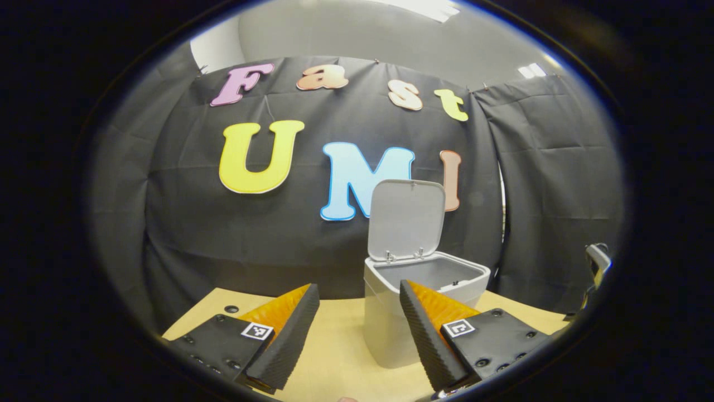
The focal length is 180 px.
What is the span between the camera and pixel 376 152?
2.294 ft

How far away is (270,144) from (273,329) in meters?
0.706

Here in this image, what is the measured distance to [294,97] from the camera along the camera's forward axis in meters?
0.612

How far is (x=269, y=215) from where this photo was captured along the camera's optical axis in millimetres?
603

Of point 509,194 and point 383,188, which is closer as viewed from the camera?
point 383,188

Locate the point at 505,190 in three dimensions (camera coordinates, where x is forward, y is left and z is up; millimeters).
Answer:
(810, -915, 118)

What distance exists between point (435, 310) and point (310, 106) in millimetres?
821

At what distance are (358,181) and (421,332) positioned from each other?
61.4 centimetres

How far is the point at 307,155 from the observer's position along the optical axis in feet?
2.081

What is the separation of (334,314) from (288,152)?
712 millimetres

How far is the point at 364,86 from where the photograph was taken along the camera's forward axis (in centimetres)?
68.7

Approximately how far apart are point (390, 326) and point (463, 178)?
86.6 cm

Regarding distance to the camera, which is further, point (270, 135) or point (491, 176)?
point (491, 176)

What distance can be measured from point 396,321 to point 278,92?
968mm

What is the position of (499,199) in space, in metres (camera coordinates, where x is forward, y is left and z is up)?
(0.881, -0.923, 0.058)

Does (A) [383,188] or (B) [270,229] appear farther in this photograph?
(B) [270,229]

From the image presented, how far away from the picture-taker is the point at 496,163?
0.893m

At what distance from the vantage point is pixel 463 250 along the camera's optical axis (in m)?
0.812

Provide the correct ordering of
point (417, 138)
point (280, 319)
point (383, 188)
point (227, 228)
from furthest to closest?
point (417, 138) → point (227, 228) → point (383, 188) → point (280, 319)

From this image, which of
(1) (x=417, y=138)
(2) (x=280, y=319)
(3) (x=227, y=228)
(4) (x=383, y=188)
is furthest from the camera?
(1) (x=417, y=138)

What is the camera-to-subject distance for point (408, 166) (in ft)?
2.342

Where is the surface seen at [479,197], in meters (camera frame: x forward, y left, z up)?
(0.845, -0.701, 0.062)

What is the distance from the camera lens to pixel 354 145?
653 millimetres
